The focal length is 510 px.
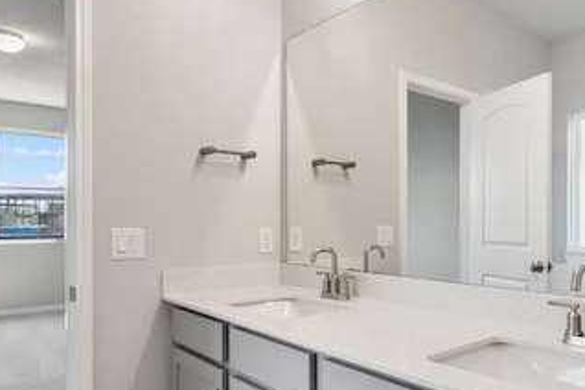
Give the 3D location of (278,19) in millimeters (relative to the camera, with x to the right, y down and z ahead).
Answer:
(-49, -852, 2583)

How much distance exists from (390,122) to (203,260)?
1.01 meters

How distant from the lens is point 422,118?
187cm

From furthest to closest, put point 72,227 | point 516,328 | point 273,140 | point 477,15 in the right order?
point 273,140, point 72,227, point 477,15, point 516,328

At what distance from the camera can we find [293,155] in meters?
2.50

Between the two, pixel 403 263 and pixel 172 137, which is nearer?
pixel 403 263

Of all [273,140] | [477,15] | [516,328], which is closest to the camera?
[516,328]

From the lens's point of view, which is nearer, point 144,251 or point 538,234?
point 538,234

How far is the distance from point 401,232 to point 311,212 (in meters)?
0.57

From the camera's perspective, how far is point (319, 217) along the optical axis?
2341mm

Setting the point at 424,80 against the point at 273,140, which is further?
the point at 273,140

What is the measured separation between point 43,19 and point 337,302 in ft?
11.1

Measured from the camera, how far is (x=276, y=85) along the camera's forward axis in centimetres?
255

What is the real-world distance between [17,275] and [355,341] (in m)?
6.55

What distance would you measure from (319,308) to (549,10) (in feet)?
4.33

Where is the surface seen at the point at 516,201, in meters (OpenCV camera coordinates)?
(0.69, 0.02, 1.50)

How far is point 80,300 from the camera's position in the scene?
2.00 m

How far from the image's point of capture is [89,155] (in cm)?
203

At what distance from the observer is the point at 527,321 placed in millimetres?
1392

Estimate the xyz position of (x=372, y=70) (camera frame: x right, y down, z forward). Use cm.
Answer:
(34, -51, 211)

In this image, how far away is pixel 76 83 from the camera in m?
2.04

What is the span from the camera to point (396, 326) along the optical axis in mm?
1496

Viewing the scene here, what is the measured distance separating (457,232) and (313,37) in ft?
3.87
